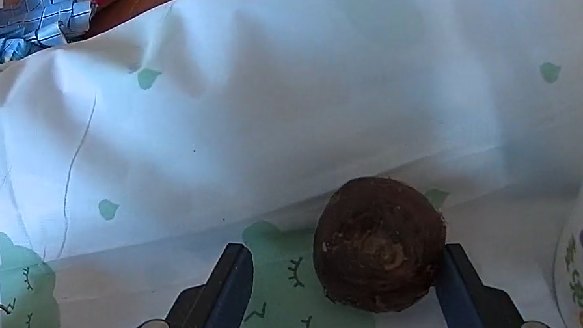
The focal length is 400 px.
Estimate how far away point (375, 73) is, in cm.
12.7
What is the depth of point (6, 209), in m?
0.126
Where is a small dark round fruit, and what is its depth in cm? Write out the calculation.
Location: (377, 233)
Endpoints: (360, 308), (397, 181)
Size in the image = sqrt((397 - 360)^2 + (308 - 181)^2) = 132 px
Actual size: about 3.8 cm
Distance = focal length * actual size / size in the image = 400 * 3.8 / 132 = 11.5 cm
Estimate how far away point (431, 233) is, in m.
0.108
